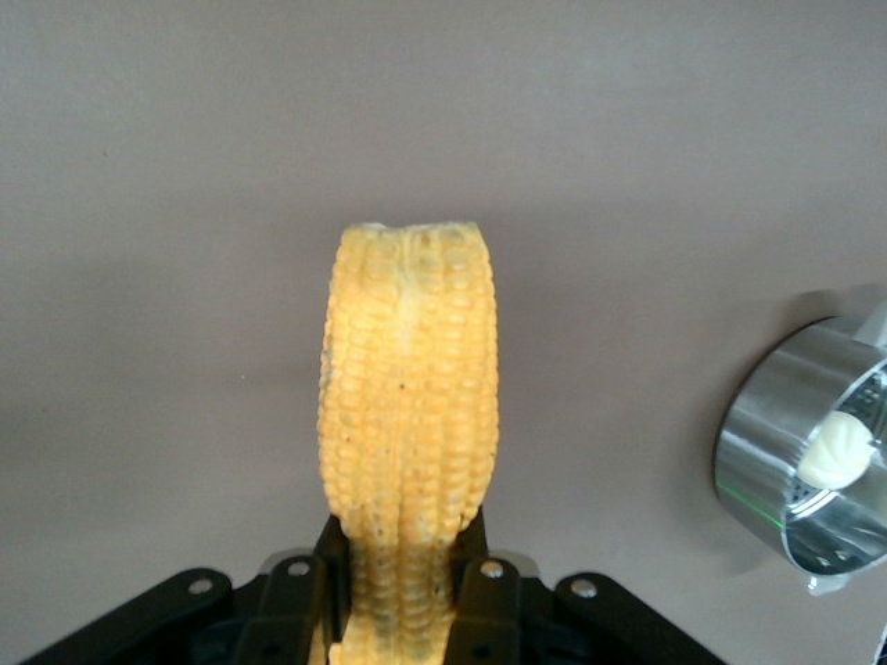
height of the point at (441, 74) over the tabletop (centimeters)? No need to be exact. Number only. 0
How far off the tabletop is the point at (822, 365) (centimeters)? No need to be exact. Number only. 5
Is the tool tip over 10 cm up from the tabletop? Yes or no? Yes
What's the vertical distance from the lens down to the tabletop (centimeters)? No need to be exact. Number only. 34
